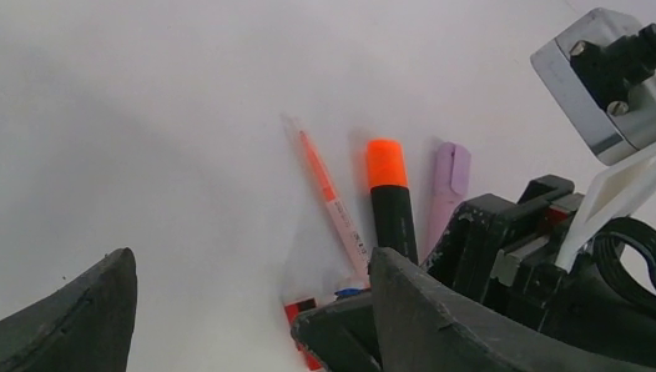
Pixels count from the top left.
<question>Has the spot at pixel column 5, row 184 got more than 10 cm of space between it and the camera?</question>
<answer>yes</answer>
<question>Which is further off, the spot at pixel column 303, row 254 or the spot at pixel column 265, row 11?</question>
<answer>the spot at pixel column 265, row 11</answer>
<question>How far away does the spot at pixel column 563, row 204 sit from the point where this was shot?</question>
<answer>around 20.1 cm</answer>
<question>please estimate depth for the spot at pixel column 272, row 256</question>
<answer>around 28.5 cm</answer>
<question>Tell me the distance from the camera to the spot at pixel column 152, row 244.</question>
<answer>around 24.6 cm</answer>
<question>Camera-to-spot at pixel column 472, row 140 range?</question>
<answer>around 43.9 cm</answer>
